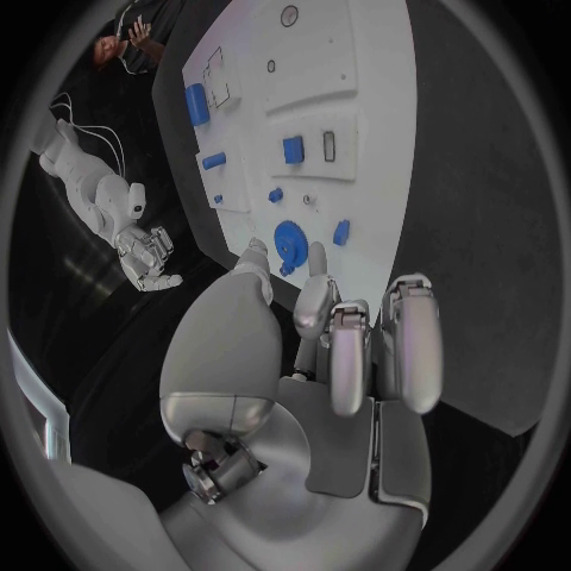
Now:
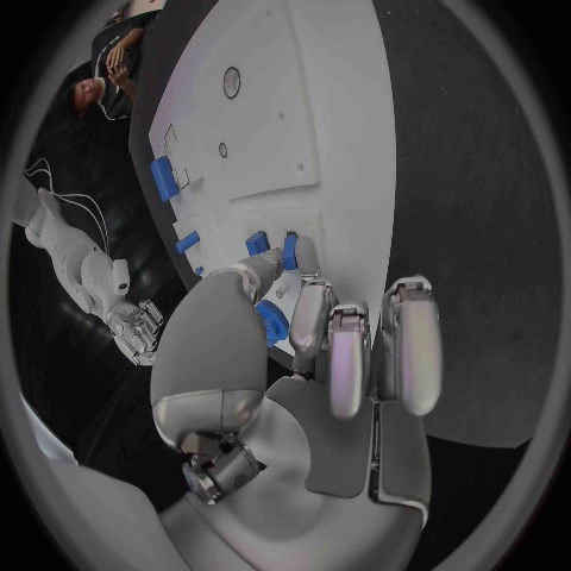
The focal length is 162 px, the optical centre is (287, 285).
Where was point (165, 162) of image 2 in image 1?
[200, 88]
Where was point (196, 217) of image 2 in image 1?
[226, 140]
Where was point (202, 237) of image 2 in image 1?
[229, 159]
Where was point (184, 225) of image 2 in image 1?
[211, 148]
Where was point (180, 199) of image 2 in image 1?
[209, 125]
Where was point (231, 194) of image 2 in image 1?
[271, 104]
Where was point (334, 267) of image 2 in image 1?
[366, 168]
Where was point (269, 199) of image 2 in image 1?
[309, 108]
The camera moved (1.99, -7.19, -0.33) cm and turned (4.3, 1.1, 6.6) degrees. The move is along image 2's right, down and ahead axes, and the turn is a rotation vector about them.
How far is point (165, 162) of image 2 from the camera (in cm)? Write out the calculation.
Same point in image 1: (200, 88)
Lens distortion: too large to triangulate
Depth by eye ≈ 18.6 cm
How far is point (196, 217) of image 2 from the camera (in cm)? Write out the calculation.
Same point in image 1: (226, 140)
Lens distortion: too large to triangulate
Depth by eye ≈ 21.4 cm
